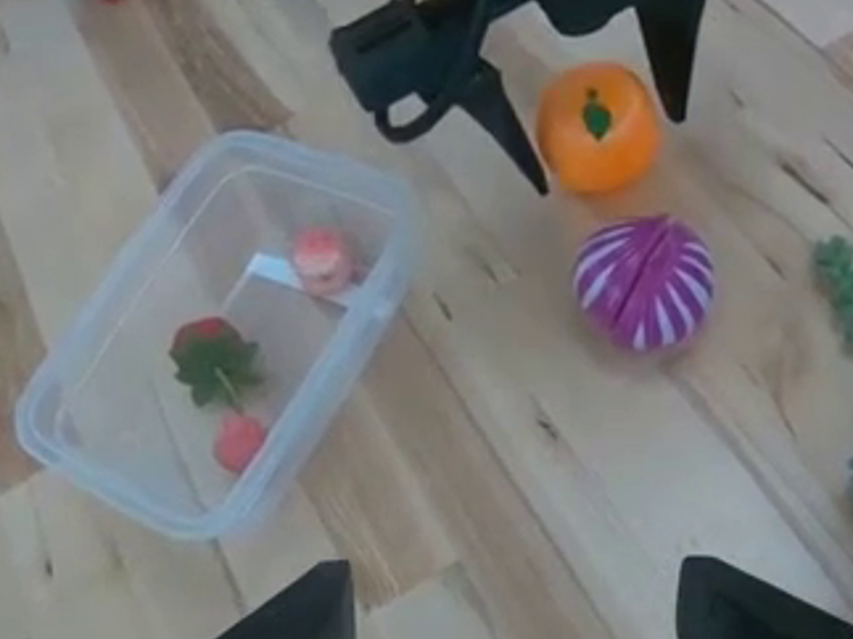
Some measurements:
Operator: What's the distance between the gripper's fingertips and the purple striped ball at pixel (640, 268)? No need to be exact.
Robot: That's about 0.24 metres.
